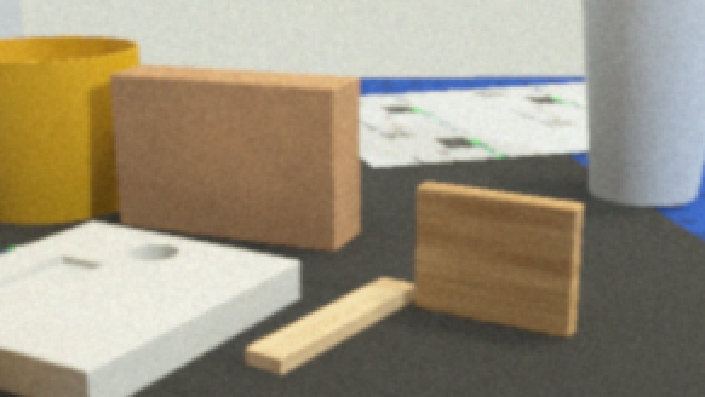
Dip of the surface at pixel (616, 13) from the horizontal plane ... 84 degrees
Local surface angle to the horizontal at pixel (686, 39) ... 84 degrees
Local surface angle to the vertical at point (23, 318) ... 90 degrees
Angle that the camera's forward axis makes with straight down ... 74 degrees
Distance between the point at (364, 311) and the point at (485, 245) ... 0.049 m
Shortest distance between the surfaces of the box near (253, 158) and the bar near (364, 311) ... 0.051 m
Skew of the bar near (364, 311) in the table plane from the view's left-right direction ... 55 degrees
